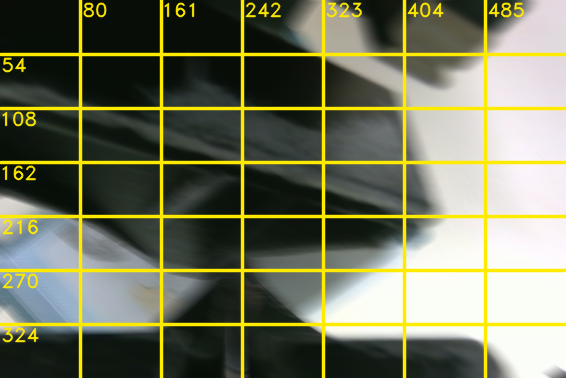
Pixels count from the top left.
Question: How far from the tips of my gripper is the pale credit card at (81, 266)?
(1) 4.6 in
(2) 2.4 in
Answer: 2

